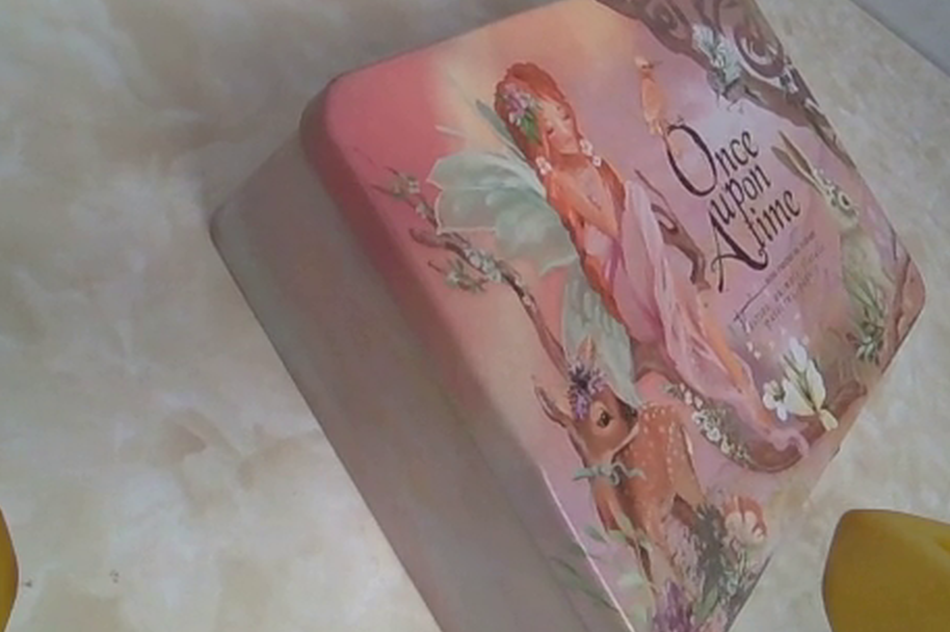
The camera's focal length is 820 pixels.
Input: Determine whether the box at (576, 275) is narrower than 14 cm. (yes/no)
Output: no
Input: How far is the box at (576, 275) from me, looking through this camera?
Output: 23.0 cm
